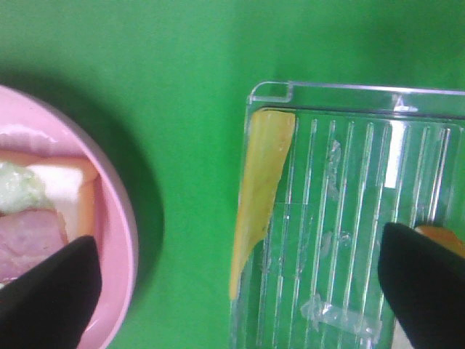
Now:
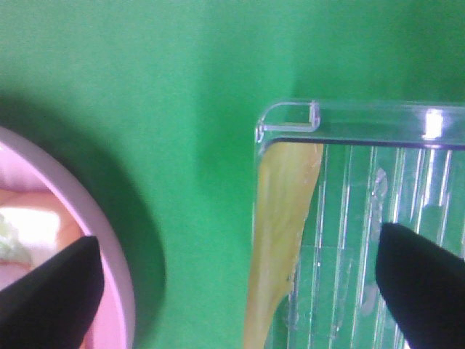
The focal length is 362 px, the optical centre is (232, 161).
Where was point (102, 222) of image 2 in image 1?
[118, 177]
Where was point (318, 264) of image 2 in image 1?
[287, 217]
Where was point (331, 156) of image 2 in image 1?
[300, 130]
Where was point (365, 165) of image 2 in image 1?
[324, 138]
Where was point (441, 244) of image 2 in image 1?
[380, 200]
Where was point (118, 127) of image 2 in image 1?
[131, 104]
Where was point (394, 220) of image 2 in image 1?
[345, 181]
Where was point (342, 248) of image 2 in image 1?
[306, 204]
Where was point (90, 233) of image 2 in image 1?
[111, 182]
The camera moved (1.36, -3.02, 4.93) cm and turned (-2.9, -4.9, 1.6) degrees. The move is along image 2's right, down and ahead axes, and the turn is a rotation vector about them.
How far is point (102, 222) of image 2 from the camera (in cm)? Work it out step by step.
Same point in image 1: (118, 177)
Lens distortion: small
With the camera's turn undone = (118, 177) rotated by (2.9, 4.9, -1.6) degrees = (152, 161)
Parallax in y = 161 − 222 = -61 px
Pixels from centre = 161 − 161 = 0 px
Depth = (focal length × move down − pixels from centre × move ahead) / parallax = (362 × (-3.02) − 0 × 4.93) / (-61) = (-1093.24 − 0) / (-61) = -1093.24 / (-61) = 17.9 cm
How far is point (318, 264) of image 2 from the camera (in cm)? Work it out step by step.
Same point in image 1: (287, 217)
Lens distortion: small
With the camera's turn undone = (287, 217) rotated by (2.9, 4.9, -1.6) degrees = (320, 197)
Parallax in y = 197 − 264 = -67 px
Pixels from centre = 197 − 161 = 36 px
Depth = (focal length × move down − pixels from centre × move ahead) / parallax = (362 × (-3.02) − 36 × 4.93) / (-67) = (-1093.24 − 177.48) / (-67) = -1270.72 / (-67) = 19.0 cm
